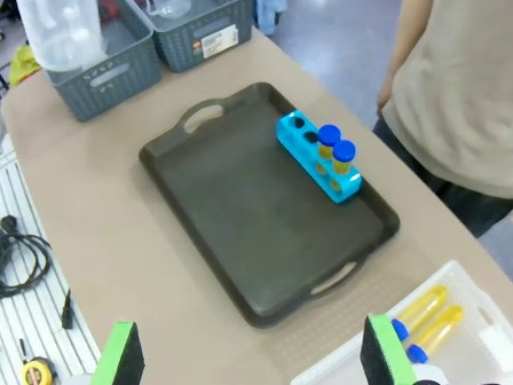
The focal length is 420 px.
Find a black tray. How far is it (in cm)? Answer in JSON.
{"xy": [279, 244], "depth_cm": 64.7}
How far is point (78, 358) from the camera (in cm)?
72.4
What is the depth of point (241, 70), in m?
0.83
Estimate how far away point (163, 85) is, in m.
0.84
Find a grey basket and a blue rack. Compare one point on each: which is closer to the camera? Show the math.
Grey basket: at (218, 21), depth: about 77.8 cm
Blue rack: at (297, 133), depth: about 67.0 cm
Depths: 67.0 < 77.8
Answer: blue rack
